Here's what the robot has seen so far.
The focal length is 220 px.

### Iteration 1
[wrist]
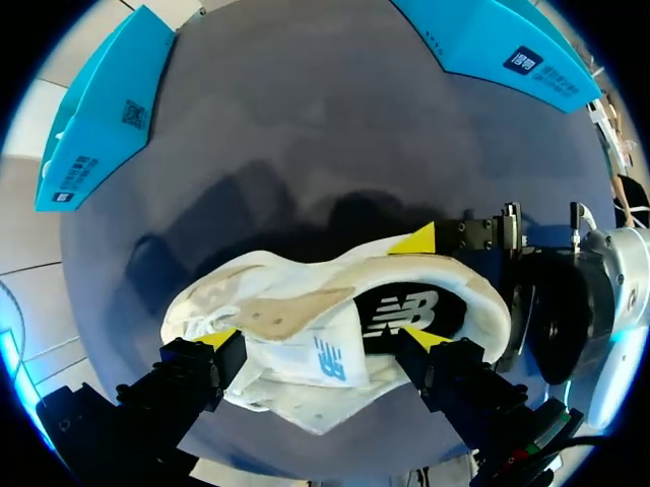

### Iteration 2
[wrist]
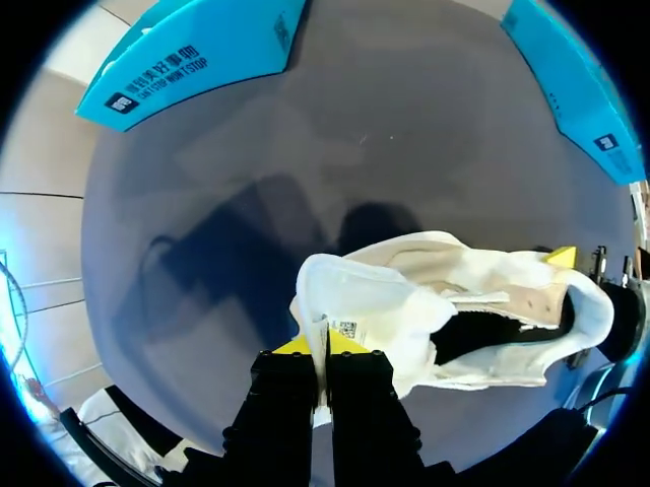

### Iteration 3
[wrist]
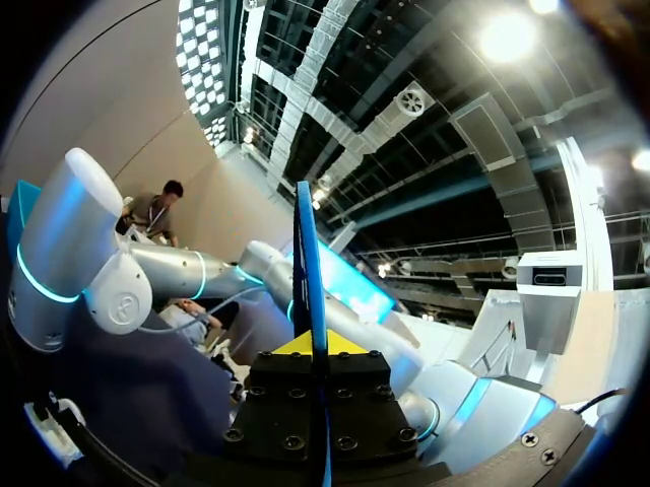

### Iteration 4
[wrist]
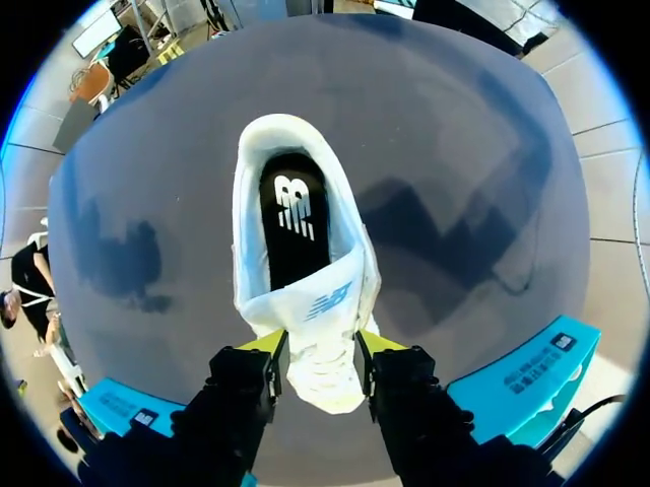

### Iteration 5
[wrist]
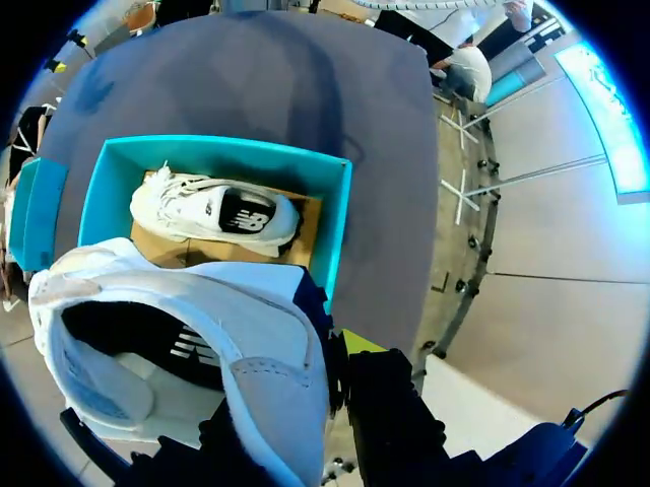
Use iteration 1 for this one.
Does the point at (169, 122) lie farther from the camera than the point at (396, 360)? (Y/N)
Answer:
Y
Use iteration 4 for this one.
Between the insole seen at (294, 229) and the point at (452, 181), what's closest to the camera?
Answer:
insole seen at (294, 229)
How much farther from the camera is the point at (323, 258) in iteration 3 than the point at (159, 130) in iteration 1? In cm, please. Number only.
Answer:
169.5
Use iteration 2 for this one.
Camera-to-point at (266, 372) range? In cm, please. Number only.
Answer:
7.4
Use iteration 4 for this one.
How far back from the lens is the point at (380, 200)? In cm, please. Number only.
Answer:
22.3
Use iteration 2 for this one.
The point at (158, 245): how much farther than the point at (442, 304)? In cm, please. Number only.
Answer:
9.0
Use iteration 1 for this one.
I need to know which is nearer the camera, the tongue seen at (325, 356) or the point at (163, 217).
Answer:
tongue seen at (325, 356)
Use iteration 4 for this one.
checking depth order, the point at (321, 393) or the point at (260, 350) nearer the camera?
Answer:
point at (260, 350)
